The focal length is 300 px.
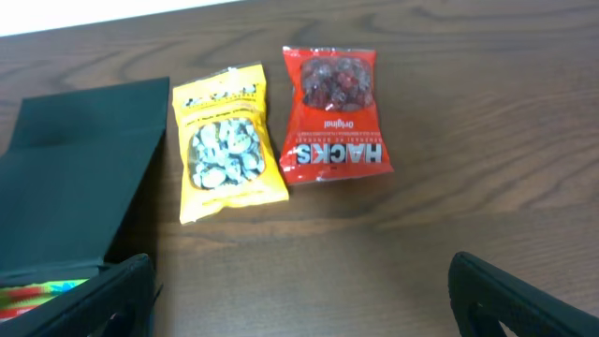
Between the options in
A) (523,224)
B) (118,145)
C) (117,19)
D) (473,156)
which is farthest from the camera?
(117,19)

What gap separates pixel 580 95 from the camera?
338mm

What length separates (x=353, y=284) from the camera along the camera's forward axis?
0.282 m

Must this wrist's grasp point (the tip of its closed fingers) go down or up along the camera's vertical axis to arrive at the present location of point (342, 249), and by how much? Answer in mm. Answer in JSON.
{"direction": "down", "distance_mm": 45}

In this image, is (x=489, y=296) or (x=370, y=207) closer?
(x=489, y=296)

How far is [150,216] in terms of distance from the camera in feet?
1.064

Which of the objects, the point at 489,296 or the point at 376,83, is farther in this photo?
the point at 376,83

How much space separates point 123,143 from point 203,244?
15.7cm

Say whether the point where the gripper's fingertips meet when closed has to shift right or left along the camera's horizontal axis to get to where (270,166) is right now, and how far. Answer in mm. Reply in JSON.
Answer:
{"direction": "left", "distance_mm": 26}

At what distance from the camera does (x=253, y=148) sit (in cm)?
31.7

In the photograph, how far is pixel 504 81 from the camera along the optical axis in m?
0.353

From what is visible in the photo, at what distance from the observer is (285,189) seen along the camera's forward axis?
30.5 cm

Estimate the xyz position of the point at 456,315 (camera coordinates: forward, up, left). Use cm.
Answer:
(8.9, -4.4, -4.7)

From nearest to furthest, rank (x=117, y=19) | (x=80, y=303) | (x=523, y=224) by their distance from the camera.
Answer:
(x=80, y=303) → (x=523, y=224) → (x=117, y=19)

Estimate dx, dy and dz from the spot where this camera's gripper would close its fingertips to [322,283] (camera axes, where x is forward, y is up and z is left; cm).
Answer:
(19.0, -7.4, -2.4)

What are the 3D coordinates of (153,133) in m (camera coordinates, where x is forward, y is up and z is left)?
(0.360, 0.040, 0.171)

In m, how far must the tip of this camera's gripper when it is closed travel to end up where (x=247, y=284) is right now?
0.215

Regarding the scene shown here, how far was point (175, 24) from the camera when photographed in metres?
0.434

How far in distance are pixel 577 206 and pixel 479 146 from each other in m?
0.102

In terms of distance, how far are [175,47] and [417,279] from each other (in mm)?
412

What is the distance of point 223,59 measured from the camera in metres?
0.401

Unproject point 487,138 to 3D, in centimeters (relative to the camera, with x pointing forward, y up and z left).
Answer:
(32.8, 3.1, -20.7)

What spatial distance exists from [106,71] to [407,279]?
1.479 feet

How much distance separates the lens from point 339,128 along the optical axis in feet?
1.032

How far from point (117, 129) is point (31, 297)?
0.631ft

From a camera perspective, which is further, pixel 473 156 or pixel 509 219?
pixel 473 156

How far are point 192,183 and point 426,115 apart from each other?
26.7 cm
